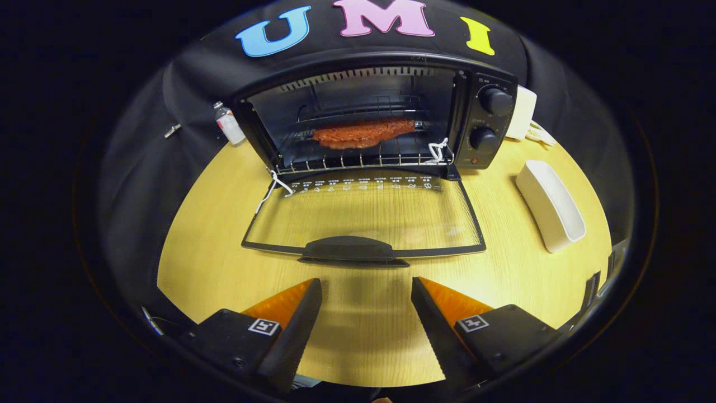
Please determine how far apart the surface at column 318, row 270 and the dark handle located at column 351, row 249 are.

54 mm

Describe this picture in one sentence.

A gripper with two dark and orange fingers faces an open black toaster oven with a reddish item inside, set on a light wooden table with colorful letters behind it.

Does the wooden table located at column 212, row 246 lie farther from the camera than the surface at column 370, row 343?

Yes

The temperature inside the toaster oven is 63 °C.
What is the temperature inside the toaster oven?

63 °C

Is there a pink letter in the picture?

Yes, the letter M.

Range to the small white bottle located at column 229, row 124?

383 mm

